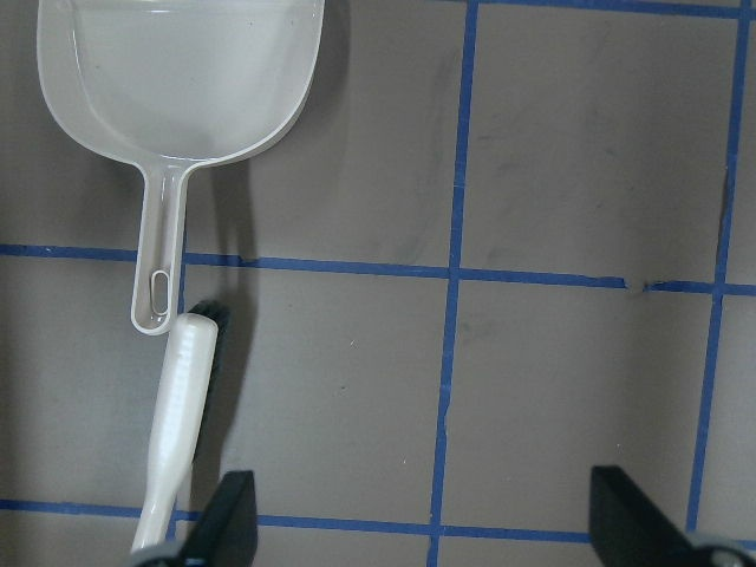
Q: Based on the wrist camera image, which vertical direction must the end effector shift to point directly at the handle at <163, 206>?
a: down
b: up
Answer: b
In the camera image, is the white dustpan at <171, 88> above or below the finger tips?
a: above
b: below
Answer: a
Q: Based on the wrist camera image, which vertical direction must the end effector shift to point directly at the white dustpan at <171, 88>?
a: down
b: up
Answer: b
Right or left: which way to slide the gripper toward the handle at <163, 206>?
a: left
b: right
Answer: a
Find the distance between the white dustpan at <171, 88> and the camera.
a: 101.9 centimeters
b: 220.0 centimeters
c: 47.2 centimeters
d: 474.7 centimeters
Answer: c
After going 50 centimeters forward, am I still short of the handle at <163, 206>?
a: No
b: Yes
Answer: a
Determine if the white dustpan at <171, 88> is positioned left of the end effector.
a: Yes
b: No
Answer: a
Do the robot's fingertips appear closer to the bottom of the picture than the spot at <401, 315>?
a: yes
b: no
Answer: a
